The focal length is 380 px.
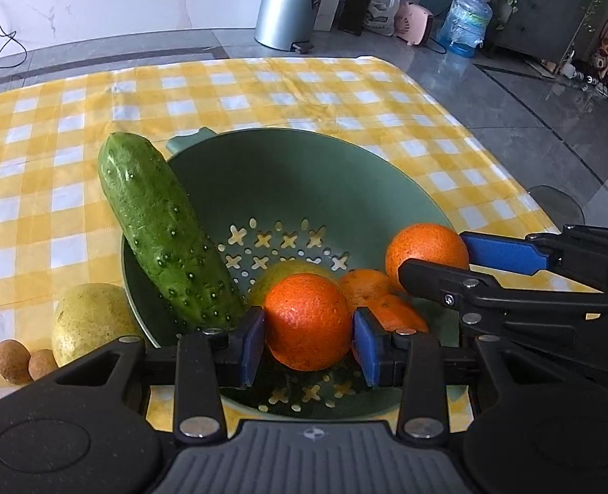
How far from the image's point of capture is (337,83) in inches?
19.44

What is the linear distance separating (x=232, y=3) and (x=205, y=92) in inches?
52.80

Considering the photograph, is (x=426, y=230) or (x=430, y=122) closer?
(x=426, y=230)

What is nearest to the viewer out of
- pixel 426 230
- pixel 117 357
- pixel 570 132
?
pixel 117 357

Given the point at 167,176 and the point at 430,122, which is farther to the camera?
the point at 430,122

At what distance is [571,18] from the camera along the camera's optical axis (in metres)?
2.168

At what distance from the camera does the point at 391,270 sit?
20.3cm

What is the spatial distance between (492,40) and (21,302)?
2.840 metres

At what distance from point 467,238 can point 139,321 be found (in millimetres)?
176

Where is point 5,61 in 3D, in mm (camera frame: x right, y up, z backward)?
(-1204, 712, -1033)

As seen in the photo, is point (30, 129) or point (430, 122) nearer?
point (30, 129)

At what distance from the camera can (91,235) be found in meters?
0.262

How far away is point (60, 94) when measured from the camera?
35.6 cm

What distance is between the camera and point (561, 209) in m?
0.662

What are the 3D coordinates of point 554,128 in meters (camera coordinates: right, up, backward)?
(1.446, 0.667, -1.779)

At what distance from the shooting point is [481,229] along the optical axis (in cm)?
36.7

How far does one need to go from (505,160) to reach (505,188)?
1.091 m

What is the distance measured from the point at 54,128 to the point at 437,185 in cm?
41.7

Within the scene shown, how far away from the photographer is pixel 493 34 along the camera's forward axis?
209.1 centimetres

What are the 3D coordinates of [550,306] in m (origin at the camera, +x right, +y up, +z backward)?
(0.087, -0.022, -0.113)

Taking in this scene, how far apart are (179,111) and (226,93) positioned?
0.220ft

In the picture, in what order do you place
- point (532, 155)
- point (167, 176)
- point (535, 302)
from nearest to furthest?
point (535, 302), point (167, 176), point (532, 155)

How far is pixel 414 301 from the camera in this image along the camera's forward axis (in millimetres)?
222
